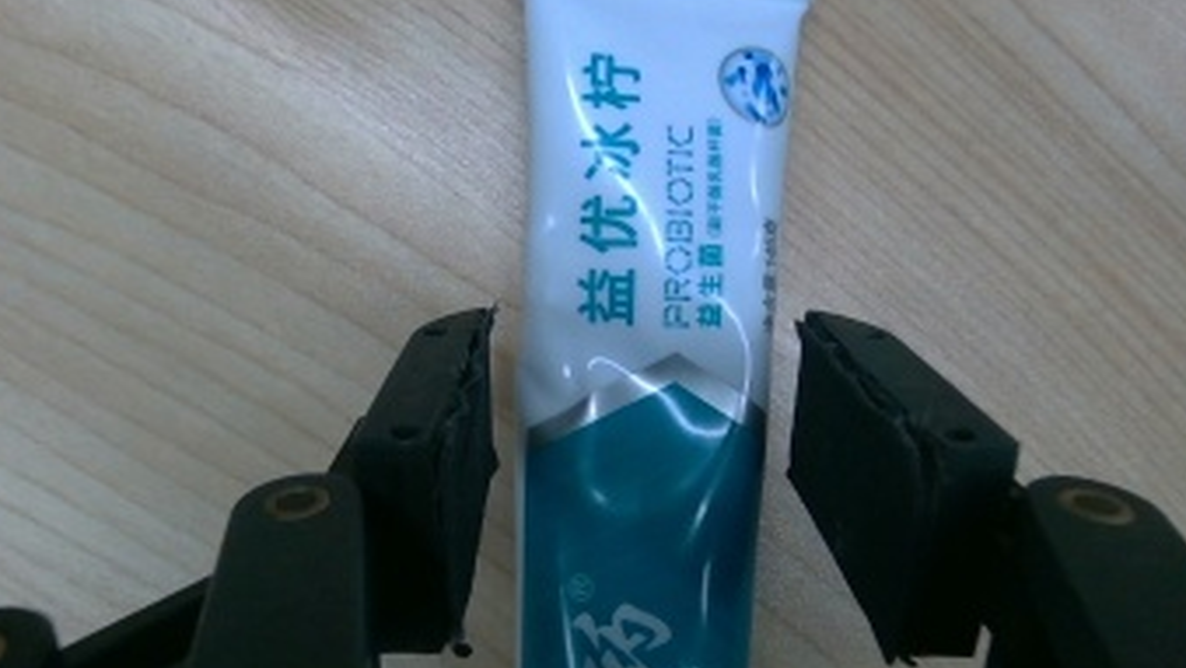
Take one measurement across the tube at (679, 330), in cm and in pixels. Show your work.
Real span ~ 3.4 cm
Opposite edges: (526, 330), (771, 330)
Span in the image = 771 - 526 = 245 px
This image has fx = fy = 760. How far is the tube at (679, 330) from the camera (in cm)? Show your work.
Distance = focal length * real span / span in the image = 760 * 3.4 / 245 = 10.5 cm
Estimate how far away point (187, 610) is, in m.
0.064
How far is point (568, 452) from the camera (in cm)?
10.5
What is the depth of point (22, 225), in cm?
11.7
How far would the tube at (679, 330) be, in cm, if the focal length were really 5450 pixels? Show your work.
Distance = focal length * real span / span in the image = 5450 * 3.4 / 245 = 75.6 cm
